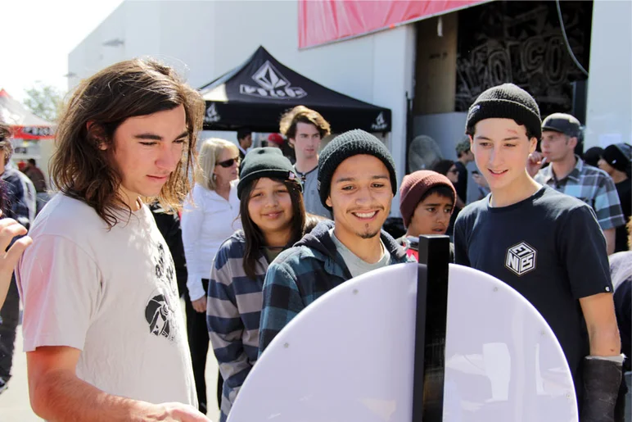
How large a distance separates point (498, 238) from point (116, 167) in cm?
135

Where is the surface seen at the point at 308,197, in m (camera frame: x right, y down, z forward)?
(-0.06, -0.09, 3.92)

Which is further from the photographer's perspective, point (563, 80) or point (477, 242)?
point (563, 80)

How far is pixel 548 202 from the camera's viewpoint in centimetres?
198

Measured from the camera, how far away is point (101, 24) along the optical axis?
1132 inches

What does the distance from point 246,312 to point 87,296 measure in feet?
3.92

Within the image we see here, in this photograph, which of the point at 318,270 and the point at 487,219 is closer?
the point at 318,270

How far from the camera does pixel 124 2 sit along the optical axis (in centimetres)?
2502

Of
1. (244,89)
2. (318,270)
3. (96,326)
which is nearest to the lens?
(96,326)

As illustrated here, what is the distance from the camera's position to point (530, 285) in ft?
6.36

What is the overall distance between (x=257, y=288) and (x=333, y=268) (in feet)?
2.93

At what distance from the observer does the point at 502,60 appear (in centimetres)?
1091

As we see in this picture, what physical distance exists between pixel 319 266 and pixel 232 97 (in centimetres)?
713

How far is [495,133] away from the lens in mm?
2080

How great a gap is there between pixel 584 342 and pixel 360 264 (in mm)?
937

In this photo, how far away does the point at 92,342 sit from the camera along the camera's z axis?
1.30 meters

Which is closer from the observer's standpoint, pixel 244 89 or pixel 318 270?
pixel 318 270

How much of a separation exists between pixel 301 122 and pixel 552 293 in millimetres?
2766

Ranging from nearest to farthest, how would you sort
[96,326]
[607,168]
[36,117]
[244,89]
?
[96,326] → [607,168] → [244,89] → [36,117]

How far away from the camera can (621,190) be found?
16.2ft

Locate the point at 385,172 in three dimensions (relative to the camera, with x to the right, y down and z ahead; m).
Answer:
(0.22, -0.12, 1.72)

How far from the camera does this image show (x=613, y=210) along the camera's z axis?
13.7 ft

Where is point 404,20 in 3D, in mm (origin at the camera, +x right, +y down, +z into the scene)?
(1541, -3295, 9492)
